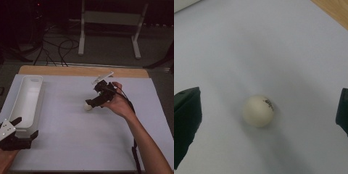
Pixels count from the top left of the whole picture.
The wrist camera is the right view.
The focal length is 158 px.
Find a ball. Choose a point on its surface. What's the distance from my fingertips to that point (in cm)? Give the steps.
Where the fingertips would meet: pixel (265, 96), depth ≈ 11.2 cm
Ball: pixel (257, 110), depth ≈ 18.3 cm
Ahead = object depth - fingertip depth = 18.3 - 11.2 = 7.1 cm
Right of the fingertips ≈ -0.3 cm
Down from the fingertips ≈ 2.1 cm
Distance = √(ahead² + right² + down²) = √(7.1² + (-0.3)² + 2.1²) = 7.4 cm
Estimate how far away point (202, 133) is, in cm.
20.9
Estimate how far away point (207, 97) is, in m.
0.227
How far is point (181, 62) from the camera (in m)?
0.246
